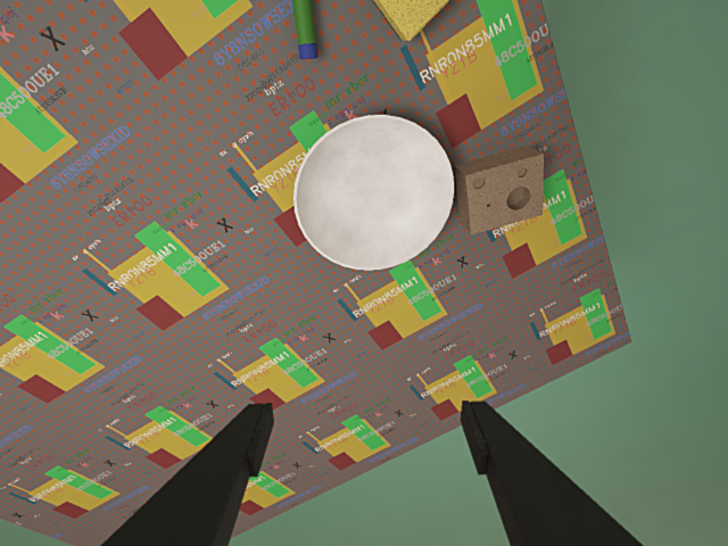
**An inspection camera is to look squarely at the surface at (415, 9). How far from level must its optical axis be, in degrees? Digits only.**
90

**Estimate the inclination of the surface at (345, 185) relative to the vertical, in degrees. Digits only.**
90

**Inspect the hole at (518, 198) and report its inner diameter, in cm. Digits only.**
3

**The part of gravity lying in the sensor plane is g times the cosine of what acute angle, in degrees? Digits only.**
57

